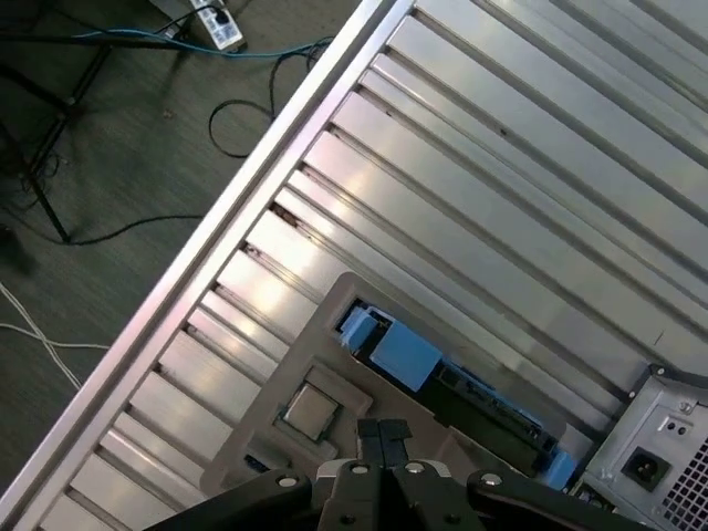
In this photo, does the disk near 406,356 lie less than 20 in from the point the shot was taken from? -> Yep
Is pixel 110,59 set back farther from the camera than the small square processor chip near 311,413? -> Yep
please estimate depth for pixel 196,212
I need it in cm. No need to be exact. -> 119 cm
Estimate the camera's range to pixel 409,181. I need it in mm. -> 361 mm
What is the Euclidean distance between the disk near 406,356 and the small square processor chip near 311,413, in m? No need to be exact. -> 0.16 m
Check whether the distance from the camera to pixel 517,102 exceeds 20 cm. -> Yep
